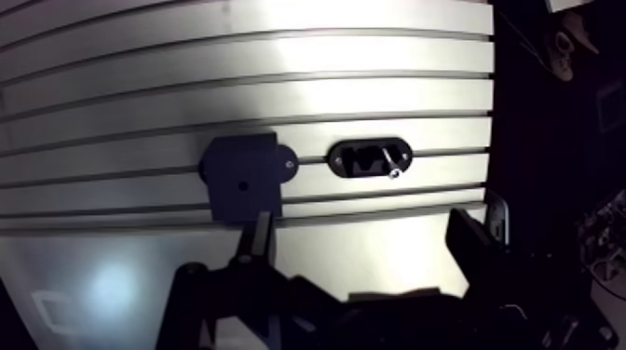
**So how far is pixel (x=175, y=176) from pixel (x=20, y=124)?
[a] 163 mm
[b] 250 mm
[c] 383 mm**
[b]

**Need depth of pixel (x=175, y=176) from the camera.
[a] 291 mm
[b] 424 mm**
[b]

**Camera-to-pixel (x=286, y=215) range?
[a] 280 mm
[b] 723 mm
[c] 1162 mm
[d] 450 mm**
[d]

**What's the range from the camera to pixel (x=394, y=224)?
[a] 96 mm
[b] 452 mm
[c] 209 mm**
[b]

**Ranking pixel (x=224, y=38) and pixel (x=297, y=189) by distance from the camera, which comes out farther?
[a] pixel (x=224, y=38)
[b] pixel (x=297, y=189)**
[b]

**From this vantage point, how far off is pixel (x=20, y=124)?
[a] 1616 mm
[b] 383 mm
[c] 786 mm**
[b]

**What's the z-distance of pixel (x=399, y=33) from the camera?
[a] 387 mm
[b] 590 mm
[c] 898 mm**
[a]

